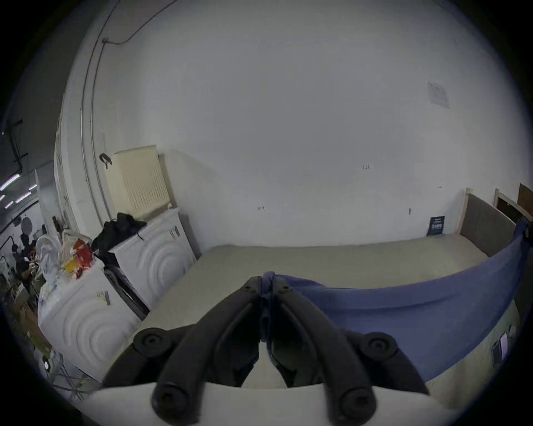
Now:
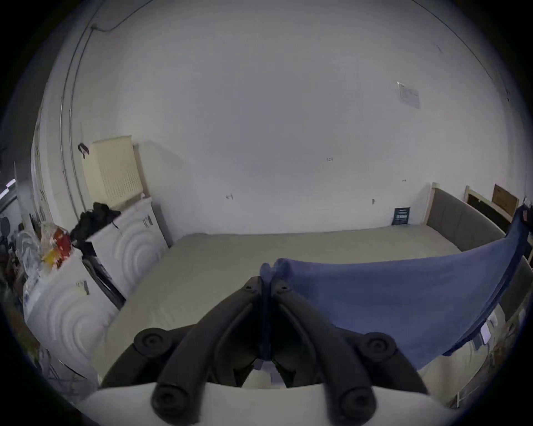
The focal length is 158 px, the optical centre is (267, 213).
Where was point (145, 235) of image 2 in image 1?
[172, 246]
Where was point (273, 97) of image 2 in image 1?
[303, 101]
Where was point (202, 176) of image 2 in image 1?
[231, 186]
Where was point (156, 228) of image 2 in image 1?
[183, 239]
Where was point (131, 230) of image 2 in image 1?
[157, 241]
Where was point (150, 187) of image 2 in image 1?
[177, 197]
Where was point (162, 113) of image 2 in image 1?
[186, 121]
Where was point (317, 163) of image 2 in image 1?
[353, 172]
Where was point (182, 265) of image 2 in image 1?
[211, 278]
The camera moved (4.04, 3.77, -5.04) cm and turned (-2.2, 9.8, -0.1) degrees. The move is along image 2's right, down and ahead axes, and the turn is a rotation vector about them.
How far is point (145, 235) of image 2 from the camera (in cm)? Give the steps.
Match in image 1: (172, 246)
Lens distortion: too large to triangulate
Depth by eye ~ 87.2 cm
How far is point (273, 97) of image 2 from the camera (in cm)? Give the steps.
Match in image 1: (303, 101)
Lens distortion: too large to triangulate
Depth by eye ~ 73.2 cm
